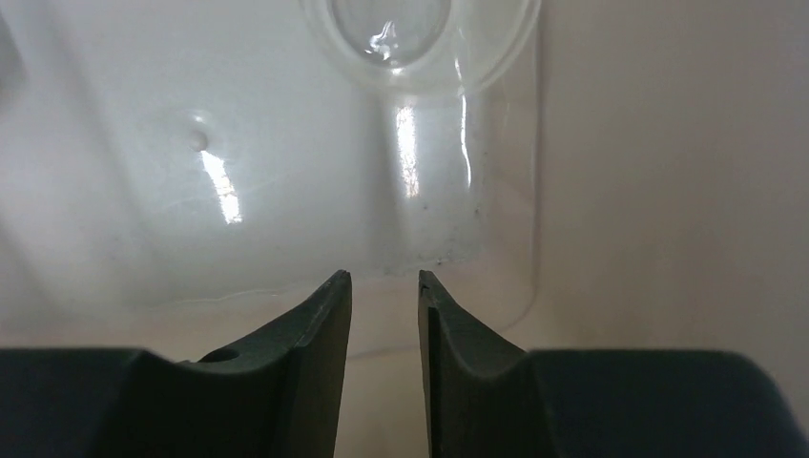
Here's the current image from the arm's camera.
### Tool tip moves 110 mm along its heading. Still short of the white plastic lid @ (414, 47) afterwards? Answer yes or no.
No

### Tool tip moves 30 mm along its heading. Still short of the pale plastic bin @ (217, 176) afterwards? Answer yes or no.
Yes

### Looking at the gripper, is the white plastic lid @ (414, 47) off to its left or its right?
I'd say right.

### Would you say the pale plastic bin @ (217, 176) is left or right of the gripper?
Left, I think.

